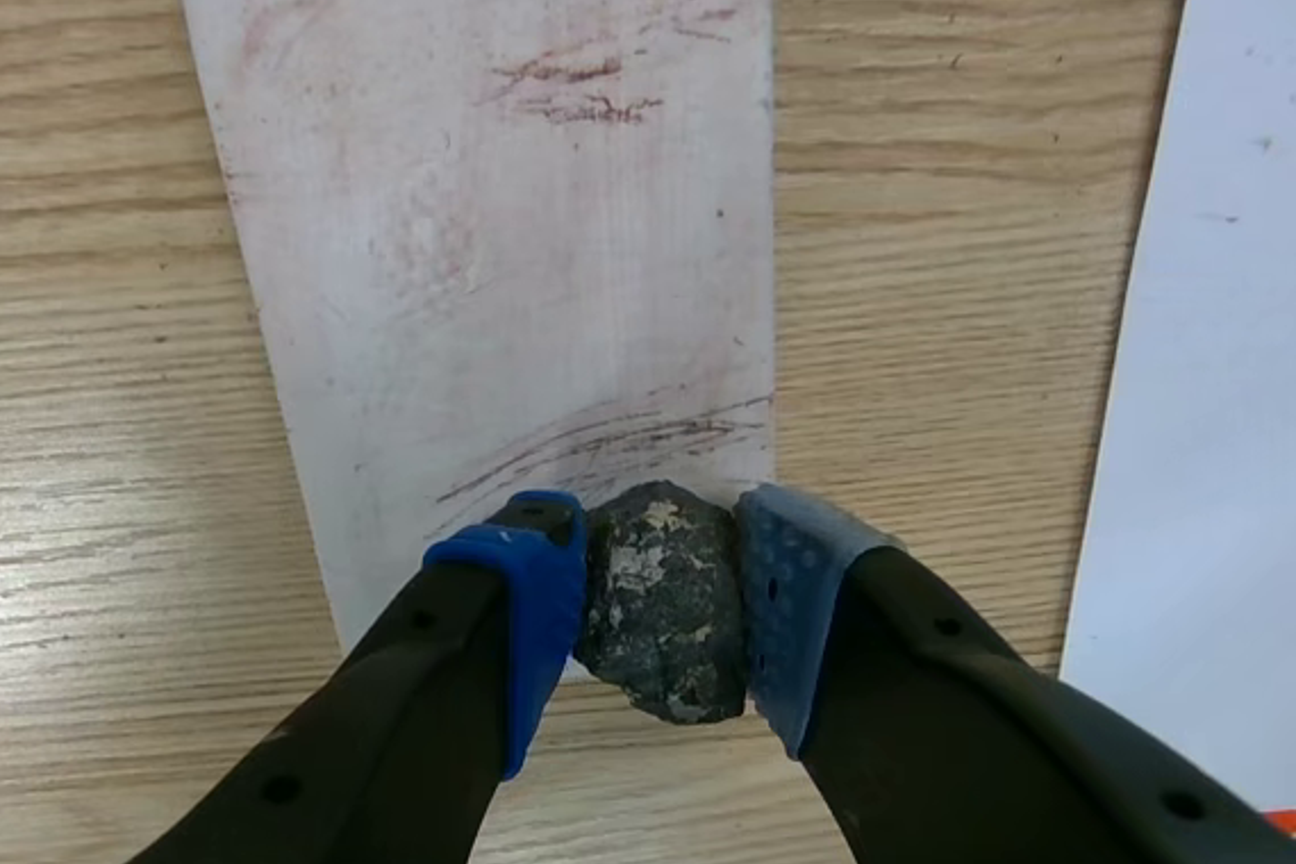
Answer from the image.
The width of the rough dark grey mineral is 2.2 centimeters.
Measured from the camera, the rough dark grey mineral is 12.3 centimeters away.
From where the picture was taken, the white paper sheet located at column 1183, row 621 is about 13.9 centimeters away.
